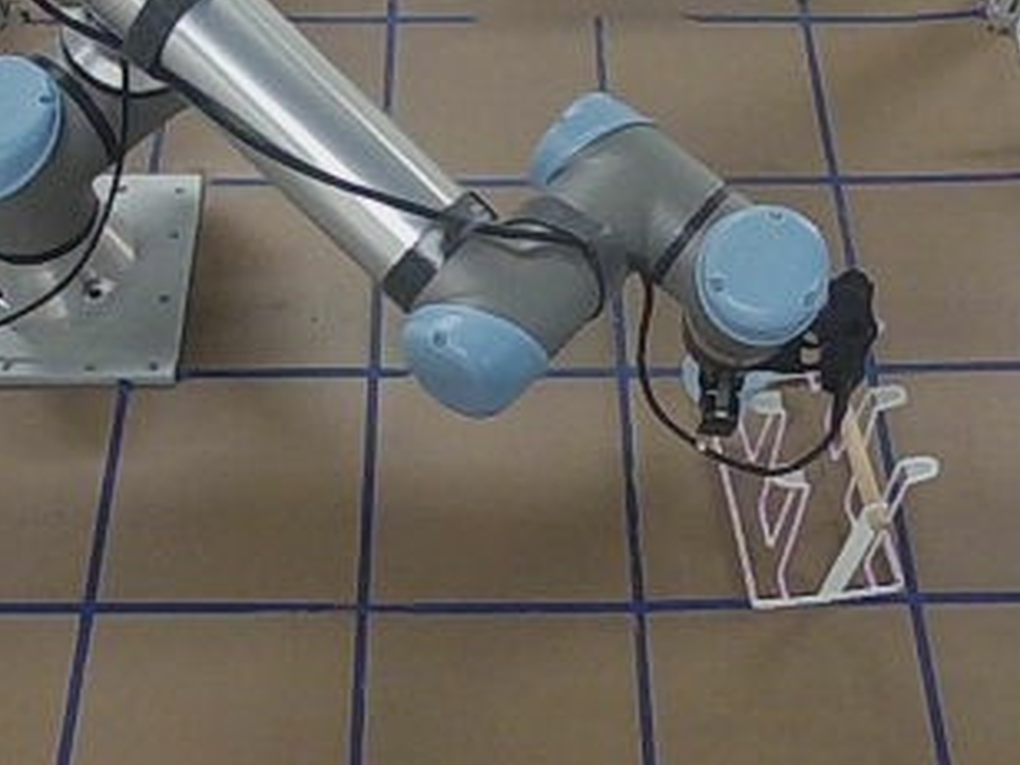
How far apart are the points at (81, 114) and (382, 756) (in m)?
0.61
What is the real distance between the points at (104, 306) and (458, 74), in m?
0.48
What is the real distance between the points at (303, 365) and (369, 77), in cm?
38.2
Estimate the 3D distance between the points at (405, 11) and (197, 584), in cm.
72.9
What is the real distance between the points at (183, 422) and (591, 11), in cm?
69.1
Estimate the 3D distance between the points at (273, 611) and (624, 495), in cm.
33.0
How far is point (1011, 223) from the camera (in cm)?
126.5
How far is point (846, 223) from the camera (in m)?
1.26
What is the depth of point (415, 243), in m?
0.68
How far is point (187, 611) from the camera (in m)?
1.06
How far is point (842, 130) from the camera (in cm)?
133.2
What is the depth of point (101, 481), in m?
1.12
